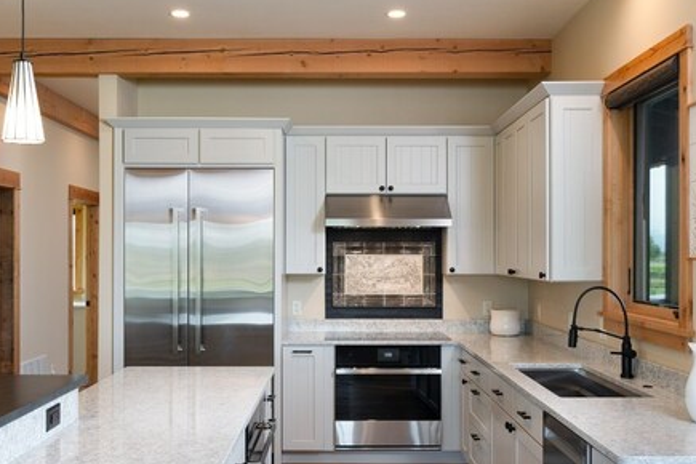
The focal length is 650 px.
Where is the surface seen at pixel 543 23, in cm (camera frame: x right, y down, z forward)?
(127, -136, 436)

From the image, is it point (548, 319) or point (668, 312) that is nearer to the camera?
point (668, 312)

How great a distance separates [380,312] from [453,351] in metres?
0.77

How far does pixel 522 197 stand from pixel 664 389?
158 centimetres

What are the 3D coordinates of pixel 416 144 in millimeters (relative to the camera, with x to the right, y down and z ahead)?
(499, -629, 4801)

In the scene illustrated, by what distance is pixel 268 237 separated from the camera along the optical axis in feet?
14.9

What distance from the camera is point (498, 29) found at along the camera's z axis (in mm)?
4493

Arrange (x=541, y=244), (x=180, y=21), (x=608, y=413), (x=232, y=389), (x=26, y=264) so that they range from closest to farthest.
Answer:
(x=608, y=413)
(x=232, y=389)
(x=541, y=244)
(x=180, y=21)
(x=26, y=264)

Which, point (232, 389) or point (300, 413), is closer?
point (232, 389)

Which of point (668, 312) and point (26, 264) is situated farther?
point (26, 264)

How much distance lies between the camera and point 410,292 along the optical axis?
508 cm

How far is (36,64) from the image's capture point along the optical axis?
466 cm

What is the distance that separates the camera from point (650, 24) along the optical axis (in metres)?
3.19

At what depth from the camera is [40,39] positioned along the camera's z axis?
4657mm

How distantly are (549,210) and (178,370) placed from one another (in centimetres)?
216

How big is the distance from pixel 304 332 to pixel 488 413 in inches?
68.6

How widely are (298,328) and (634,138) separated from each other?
8.94 ft

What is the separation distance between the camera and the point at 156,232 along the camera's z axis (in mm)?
4526

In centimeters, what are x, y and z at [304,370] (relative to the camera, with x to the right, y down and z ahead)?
(-30, 96, 451)

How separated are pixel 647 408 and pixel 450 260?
2.42 metres

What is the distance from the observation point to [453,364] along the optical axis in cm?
449

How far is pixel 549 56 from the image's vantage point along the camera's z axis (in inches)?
185

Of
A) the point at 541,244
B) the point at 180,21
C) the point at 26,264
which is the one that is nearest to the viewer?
the point at 541,244
